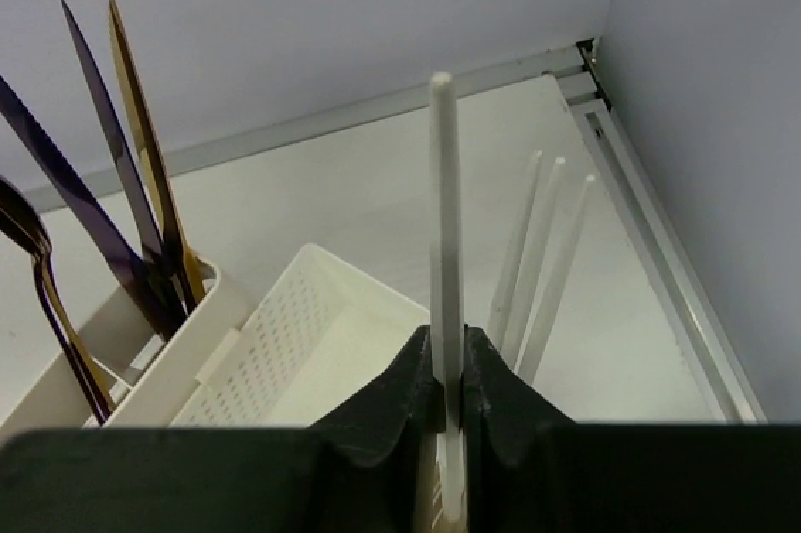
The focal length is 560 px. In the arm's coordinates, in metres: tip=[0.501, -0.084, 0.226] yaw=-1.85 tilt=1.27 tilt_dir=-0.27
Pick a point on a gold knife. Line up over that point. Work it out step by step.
Gold knife: at (145, 166)
Going straight down, the gripper lands at: (460, 433)
Error right in the image ~ -0.121 m
Error up in the image ~ 0.081 m
Image right, in the arm's axes = (cos(yaw), sin(yaw)) = (cos(-1.85), sin(-1.85)) = (-0.276, -0.961)
Image up, in the arm's axes = (-sin(yaw), cos(yaw)) = (0.961, -0.276)
Move = error right * image right + error up * image up = -0.121 * (-0.276, -0.961) + 0.081 * (0.961, -0.276) = (0.111, 0.094) m
Target = tip + move = (0.501, -0.084) + (0.111, 0.094) = (0.612, 0.010) m
Length of the move = sqrt(0.111**2 + 0.094**2) = 0.145 m
Lined up before moving (within 0.02 m)? 0.145 >= 0.02, so no
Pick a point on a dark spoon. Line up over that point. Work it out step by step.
Dark spoon: at (44, 293)
Going straight down, the gripper lands at: (460, 433)
Error right in the image ~ -0.166 m
Error up in the image ~ 0.037 m
Image right, in the arm's axes = (cos(yaw), sin(yaw)) = (cos(-1.85), sin(-1.85)) = (-0.276, -0.961)
Image up, in the arm's axes = (-sin(yaw), cos(yaw)) = (0.961, -0.276)
Move = error right * image right + error up * image up = -0.166 * (-0.276, -0.961) + 0.037 * (0.961, -0.276) = (0.081, 0.149) m
Target = tip + move = (0.501, -0.084) + (0.081, 0.149) = (0.582, 0.065) m
Length of the move = sqrt(0.081**2 + 0.149**2) = 0.170 m
Lined up before moving (within 0.02 m)? 0.170 >= 0.02, so no
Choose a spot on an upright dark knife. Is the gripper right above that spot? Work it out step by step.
Upright dark knife: at (119, 150)
Going straight down, the gripper lands at: (460, 433)
Error right in the image ~ -0.128 m
Error up in the image ~ 0.084 m
Image right, in the arm's axes = (cos(yaw), sin(yaw)) = (cos(-1.85), sin(-1.85)) = (-0.276, -0.961)
Image up, in the arm's axes = (-sin(yaw), cos(yaw)) = (0.961, -0.276)
Move = error right * image right + error up * image up = -0.128 * (-0.276, -0.961) + 0.084 * (0.961, -0.276) = (0.116, 0.100) m
Target = tip + move = (0.501, -0.084) + (0.116, 0.100) = (0.617, 0.016) m
Length of the move = sqrt(0.116**2 + 0.100**2) = 0.153 m
Lined up (within 0.02 m)? 0.153 >= 0.02, so no
